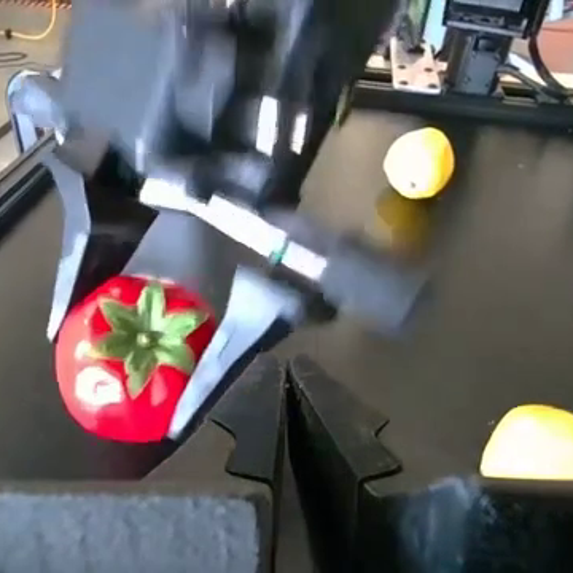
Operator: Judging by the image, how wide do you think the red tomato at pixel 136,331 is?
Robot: Approx. 5.7 centimetres.
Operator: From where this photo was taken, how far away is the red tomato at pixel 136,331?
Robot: Approx. 20.9 centimetres.
